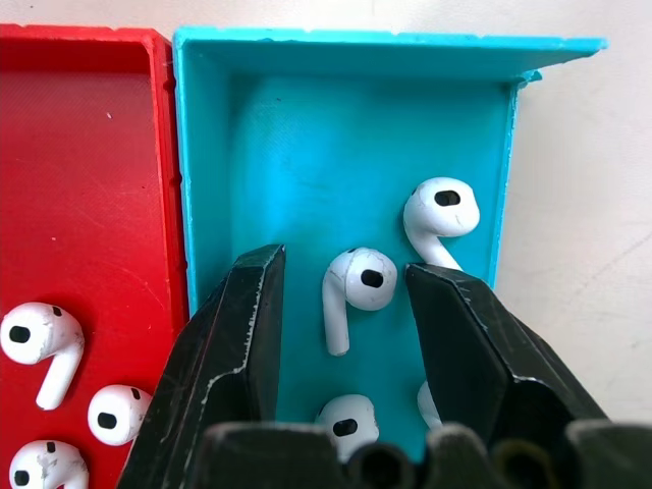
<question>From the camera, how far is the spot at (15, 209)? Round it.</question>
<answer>11cm.</answer>
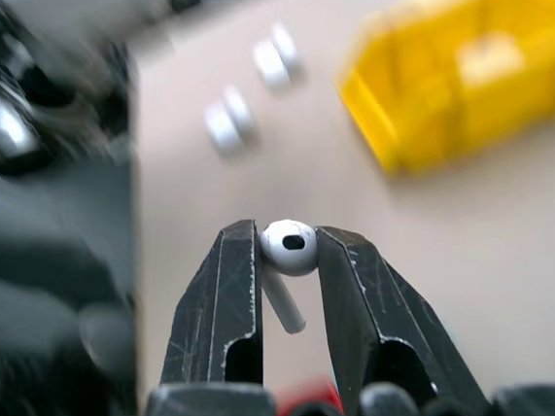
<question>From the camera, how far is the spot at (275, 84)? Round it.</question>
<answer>44cm.</answer>
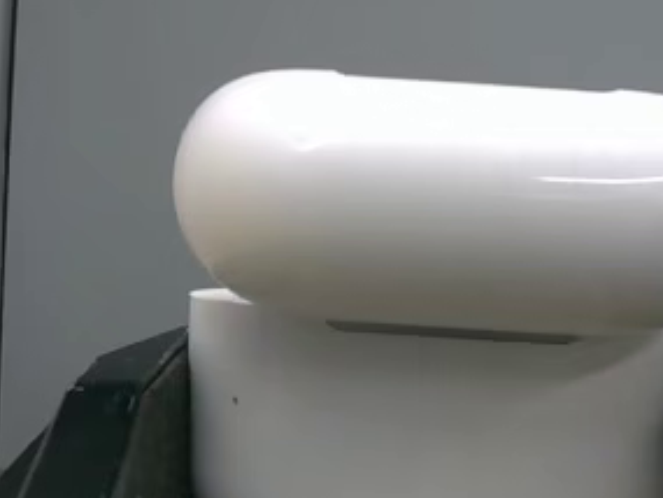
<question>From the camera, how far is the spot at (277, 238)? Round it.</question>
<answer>8cm.</answer>
